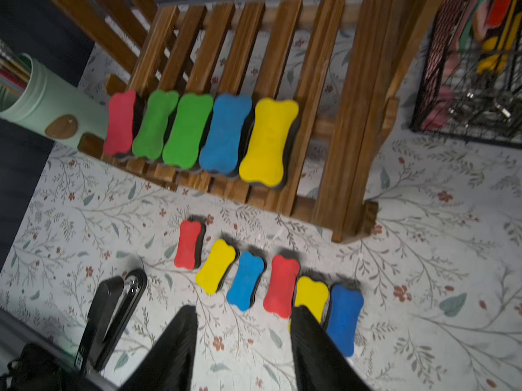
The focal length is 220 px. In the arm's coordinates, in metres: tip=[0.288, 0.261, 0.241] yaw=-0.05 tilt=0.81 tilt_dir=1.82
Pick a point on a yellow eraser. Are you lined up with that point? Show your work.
Yellow eraser: at (208, 279)
Spot straight below the gripper: (294, 282)
Offset right in the picture ≈ -0.123 m
Offset up in the picture ≈ 0.000 m
Picture right, in the arm's axes = (cos(yaw), sin(yaw)) = (cos(-0.05), sin(-0.05)) = (0.999, -0.050)
Picture up, in the arm's axes = (-sin(yaw), cos(yaw)) = (0.050, 0.999)
Move = offset right × picture right + offset up × picture up = -0.123 × (0.999, -0.050) + 0.000 × (0.050, 0.999) = (-0.123, 0.006) m
Goal = tip + move = (0.288, 0.261) + (-0.123, 0.006) = (0.165, 0.267) m
Distance to move = √((-0.123)² + 0.006²) = 0.123 m
Lined up (within 0.02 m)? 0.123 ≥ 0.02, so no
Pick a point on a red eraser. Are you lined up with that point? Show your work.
Red eraser: at (284, 272)
Spot straight below the gripper: (294, 282)
Offset right in the picture ≈ -0.012 m
Offset up in the picture ≈ 0.011 m
Picture right, in the arm's axes = (cos(yaw), sin(yaw)) = (cos(-0.05), sin(-0.05)) = (0.999, -0.050)
Picture up, in the arm's axes = (-sin(yaw), cos(yaw)) = (0.050, 0.999)
Move = offset right × picture right + offset up × picture up = -0.012 × (0.999, -0.050) + 0.011 × (0.050, 0.999) = (-0.011, 0.012) m
Goal = tip + move = (0.288, 0.261) + (-0.011, 0.012) = (0.277, 0.273) m
Distance to move = √((-0.011)² + 0.012²) = 0.016 m
Lined up (within 0.02 m)? 0.016 < 0.02, so yes
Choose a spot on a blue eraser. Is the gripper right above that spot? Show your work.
Blue eraser: at (241, 295)
Spot straight below the gripper: (294, 282)
Offset right in the picture ≈ -0.073 m
Offset up in the picture ≈ -0.019 m
Picture right, in the arm's axes = (cos(yaw), sin(yaw)) = (cos(-0.05), sin(-0.05)) = (0.999, -0.050)
Picture up, in the arm's axes = (-sin(yaw), cos(yaw)) = (0.050, 0.999)
Move = offset right × picture right + offset up × picture up = -0.073 × (0.999, -0.050) + (-0.019) × (0.050, 0.999) = (-0.074, -0.015) m
Goal = tip + move = (0.288, 0.261) + (-0.074, -0.015) = (0.214, 0.246) m
Distance to move = √((-0.074)² + (-0.015)²) = 0.076 m
Lined up (within 0.02 m)? 0.076 ≥ 0.02, so no
